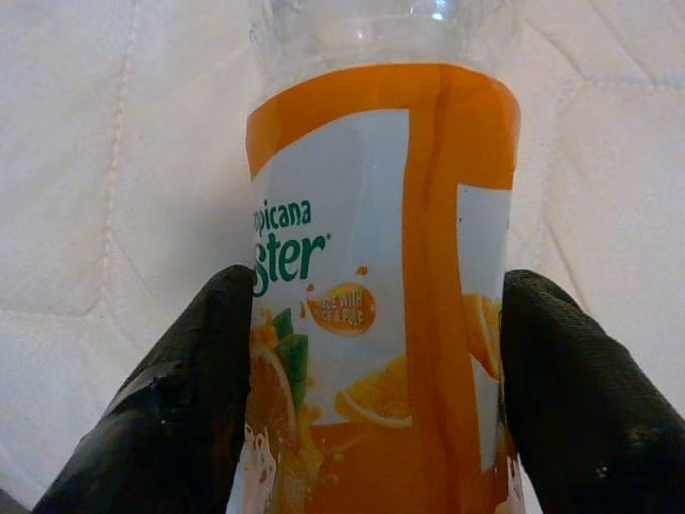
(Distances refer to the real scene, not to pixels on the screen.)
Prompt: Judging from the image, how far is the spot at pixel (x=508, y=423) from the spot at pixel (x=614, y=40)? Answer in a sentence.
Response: It comes to 4.6 inches.

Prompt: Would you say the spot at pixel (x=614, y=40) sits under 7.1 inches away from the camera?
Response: yes

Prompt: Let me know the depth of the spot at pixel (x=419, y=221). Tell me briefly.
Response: 2.7 inches or so.

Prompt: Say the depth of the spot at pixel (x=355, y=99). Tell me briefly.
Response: Roughly 2.8 inches from the viewpoint.

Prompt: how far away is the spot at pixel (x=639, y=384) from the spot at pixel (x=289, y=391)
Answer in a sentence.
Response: I get 2.0 inches.

